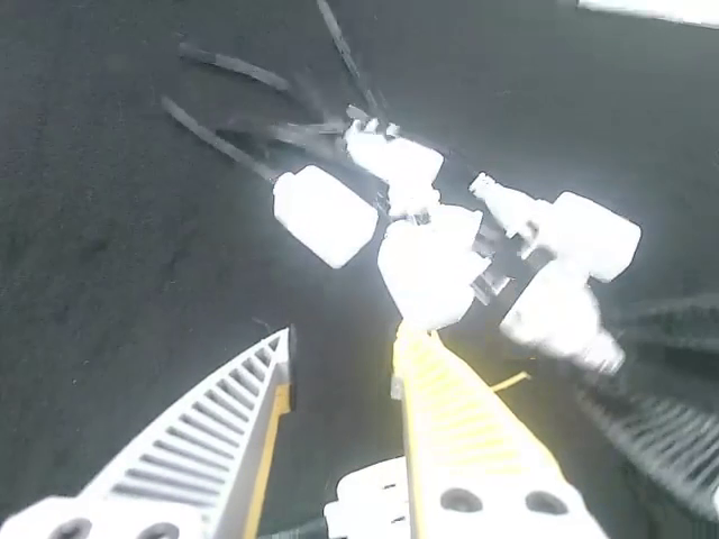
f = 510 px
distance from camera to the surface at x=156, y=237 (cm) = 25.6
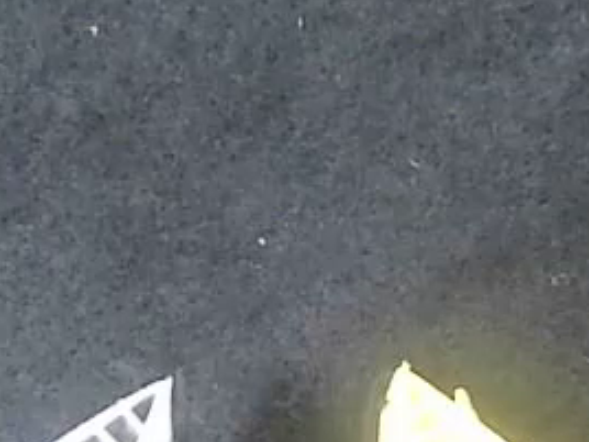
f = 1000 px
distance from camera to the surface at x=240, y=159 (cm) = 13.9
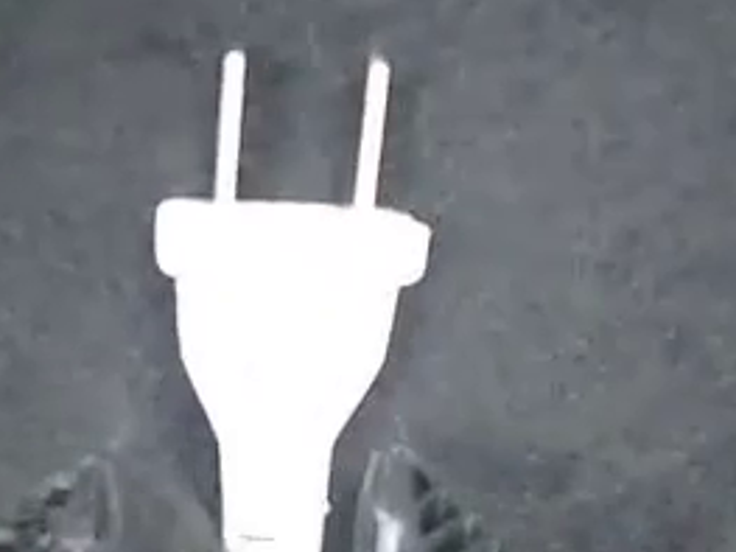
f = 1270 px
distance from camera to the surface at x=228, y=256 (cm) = 11.0
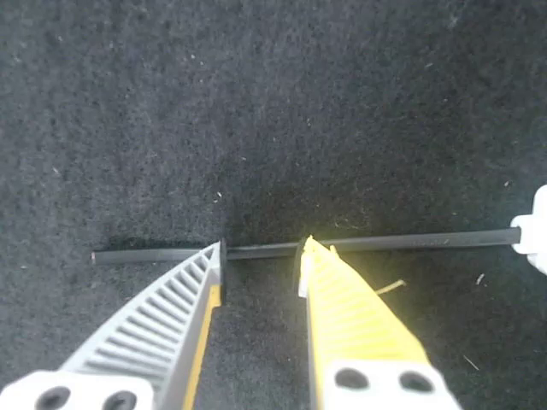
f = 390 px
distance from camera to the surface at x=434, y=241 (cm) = 12.6
